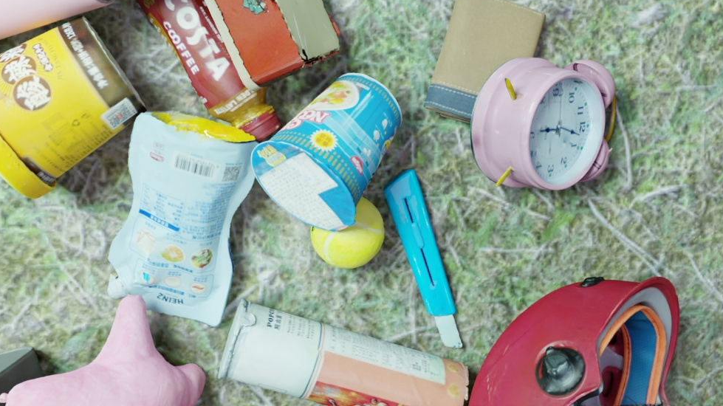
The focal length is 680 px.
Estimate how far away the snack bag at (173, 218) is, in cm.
58.4
